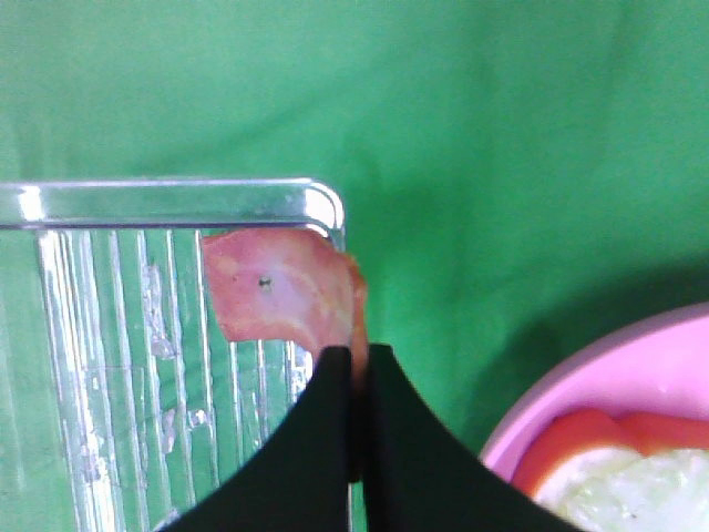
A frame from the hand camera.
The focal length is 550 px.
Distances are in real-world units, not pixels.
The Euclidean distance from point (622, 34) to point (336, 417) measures 0.159 metres.
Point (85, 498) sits 0.235 metres from the camera.
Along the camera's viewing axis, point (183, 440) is 0.225 metres out.
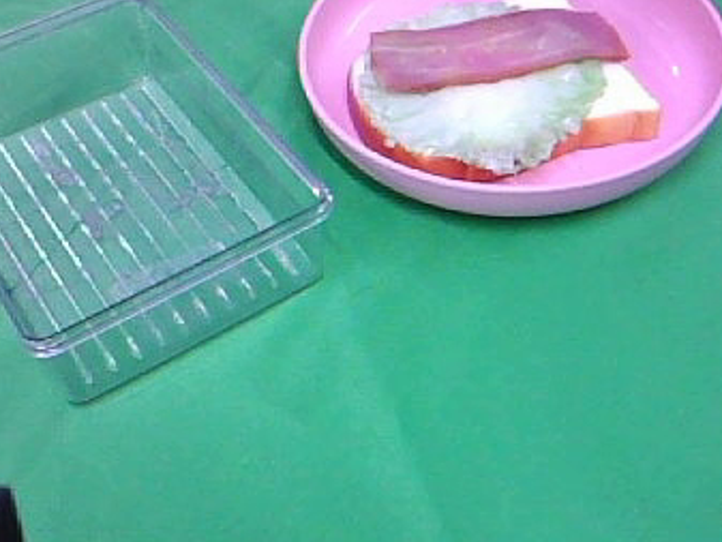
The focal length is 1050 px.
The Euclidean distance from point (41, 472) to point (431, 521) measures 0.151 metres.
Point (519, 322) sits 0.447 metres from the camera.
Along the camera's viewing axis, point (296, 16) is 0.594 metres out.
